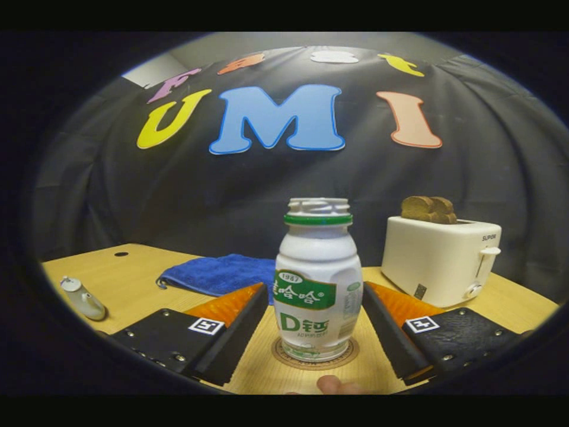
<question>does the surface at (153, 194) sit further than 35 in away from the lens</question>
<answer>No</answer>
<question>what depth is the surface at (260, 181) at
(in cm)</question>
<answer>43.2</answer>
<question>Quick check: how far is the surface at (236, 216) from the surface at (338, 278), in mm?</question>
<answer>396</answer>
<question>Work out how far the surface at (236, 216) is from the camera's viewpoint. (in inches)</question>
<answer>17.9</answer>
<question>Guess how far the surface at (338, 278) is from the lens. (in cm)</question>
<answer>9.3</answer>
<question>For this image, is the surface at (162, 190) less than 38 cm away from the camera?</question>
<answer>No</answer>
